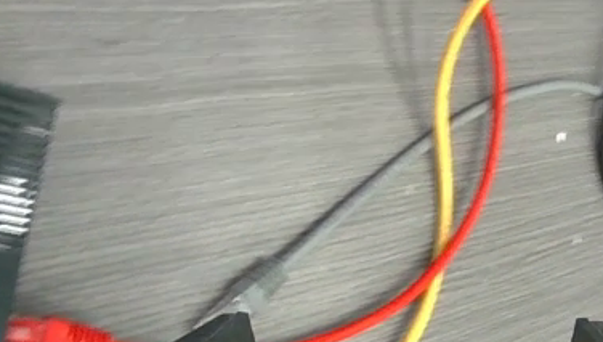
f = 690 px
As seen in the photo, which lies farther from the camera: the point at column 401, row 90 or the red plug seen at column 55, row 337?
Answer: the point at column 401, row 90
Estimate the camera's range to the point at column 600, row 16.
Answer: 41.0 cm
Checking: how far is the point at column 388, row 323 from my camera right now?
Answer: 32.8 cm
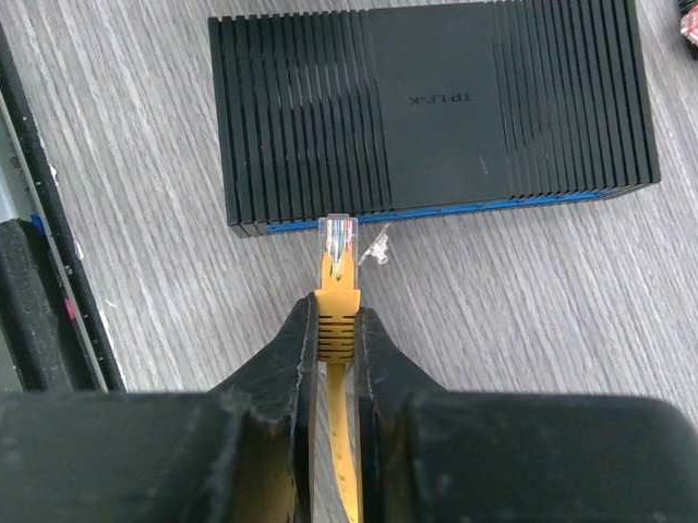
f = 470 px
As seen in the photo, which lies farther from the camera: the black switch seen at column 429, row 109 or the table seen at column 538, row 327?
Answer: the table
Estimate the camera's range to the point at column 611, row 82.
Answer: 15.2 cm
Checking: how far is the point at column 371, row 69 from my camera right now?
Answer: 14.8 cm
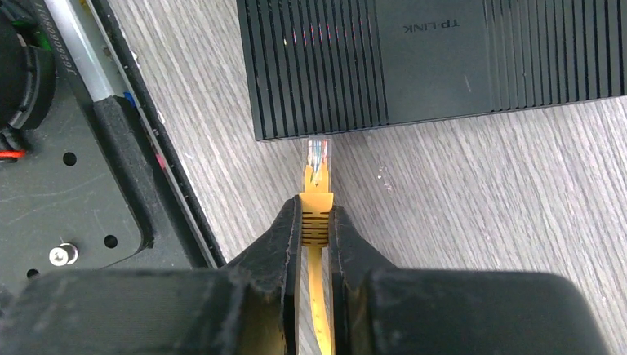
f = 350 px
As seen in the photo, which lies farther from the camera: the gray table seen at column 508, row 188 or the black switch seen at column 433, row 49?
Answer: the gray table
Estimate the camera's range to the orange plug seen at column 317, row 208.
Answer: 13.2 cm
Checking: how far is the point at column 345, row 28 from my camera right now?
Answer: 12.9 cm
